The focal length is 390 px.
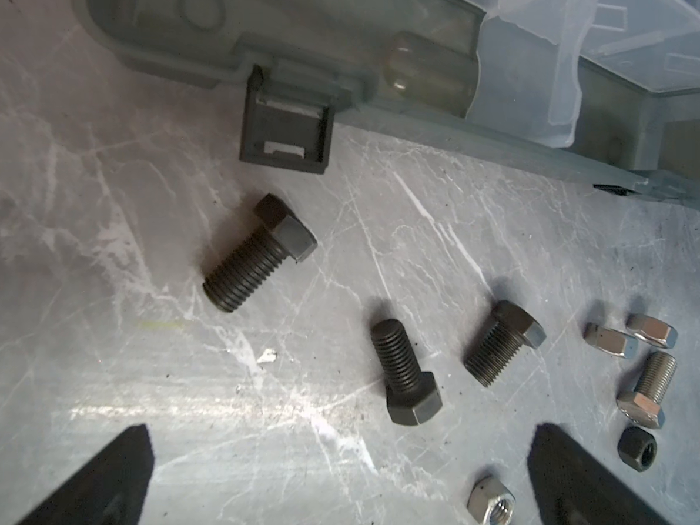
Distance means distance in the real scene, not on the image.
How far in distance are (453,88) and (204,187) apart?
116mm

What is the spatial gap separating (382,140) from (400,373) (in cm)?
9.6

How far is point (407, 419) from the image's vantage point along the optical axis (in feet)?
0.59

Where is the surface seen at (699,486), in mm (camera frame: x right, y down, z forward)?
(318, 188, 386)

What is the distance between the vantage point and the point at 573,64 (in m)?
0.14

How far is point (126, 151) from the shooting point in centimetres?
12.7

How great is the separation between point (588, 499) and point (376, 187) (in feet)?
0.40

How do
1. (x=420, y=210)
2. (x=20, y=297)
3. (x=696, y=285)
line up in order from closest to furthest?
(x=20, y=297) < (x=420, y=210) < (x=696, y=285)

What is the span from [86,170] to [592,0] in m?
0.18

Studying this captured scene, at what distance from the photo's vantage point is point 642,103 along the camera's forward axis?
0.24 metres

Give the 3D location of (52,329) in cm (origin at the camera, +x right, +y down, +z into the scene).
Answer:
(-9.7, 2.0, 12.9)

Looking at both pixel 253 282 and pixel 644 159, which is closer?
pixel 253 282

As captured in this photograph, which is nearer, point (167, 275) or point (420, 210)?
point (167, 275)

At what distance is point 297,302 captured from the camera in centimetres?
16.7

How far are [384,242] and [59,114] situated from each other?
12.7cm

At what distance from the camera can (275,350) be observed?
167 millimetres

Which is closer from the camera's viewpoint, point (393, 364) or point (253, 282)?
point (253, 282)

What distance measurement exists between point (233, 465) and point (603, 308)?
0.24 metres

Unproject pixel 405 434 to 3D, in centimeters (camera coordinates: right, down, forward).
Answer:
(2.7, 8.0, 20.9)

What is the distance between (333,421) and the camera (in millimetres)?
187

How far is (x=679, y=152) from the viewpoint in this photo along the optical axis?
0.23m

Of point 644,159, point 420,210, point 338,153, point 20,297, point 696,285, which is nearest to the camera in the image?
point 20,297

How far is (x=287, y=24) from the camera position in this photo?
140 millimetres
